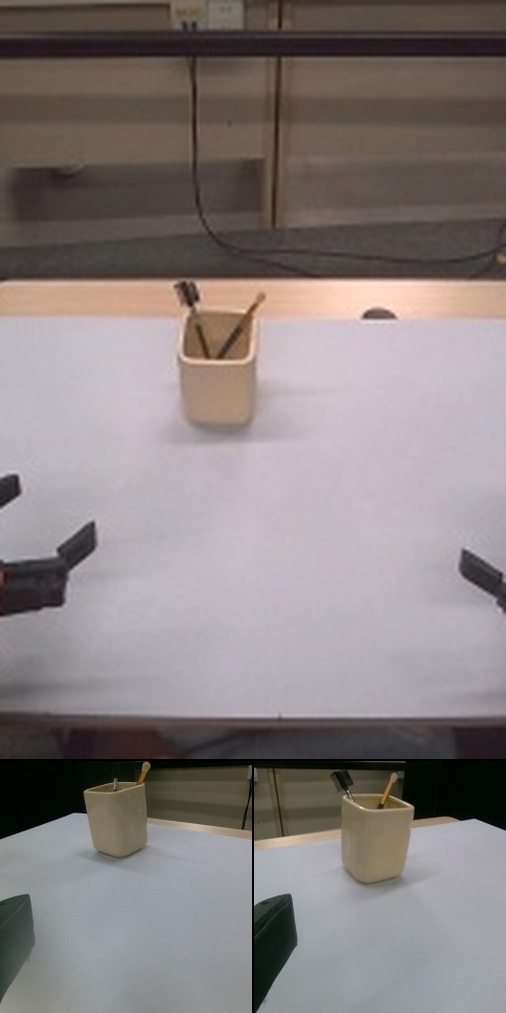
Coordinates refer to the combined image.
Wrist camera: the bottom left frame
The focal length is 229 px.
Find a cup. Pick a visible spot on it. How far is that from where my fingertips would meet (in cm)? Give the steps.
Where the fingertips would meet: pixel (140, 904), depth ≈ 11.2 cm
Cup: pixel (117, 818), depth ≈ 35.1 cm
Forward = object depth - fingertip depth = 35.1 - 11.2 = 23.9 cm
Right of the fingertips ≈ -1.7 cm
Down from the fingertips ≈ -11.5 cm
Straight-line distance = sqrt(forward^2 + right^2 + down^2) = sqrt(23.9^2 + (-1.7)^2 + (-11.5)^2) = 26.6 cm
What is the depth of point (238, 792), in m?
1.30
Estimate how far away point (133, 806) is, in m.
0.36
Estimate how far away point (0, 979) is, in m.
0.07
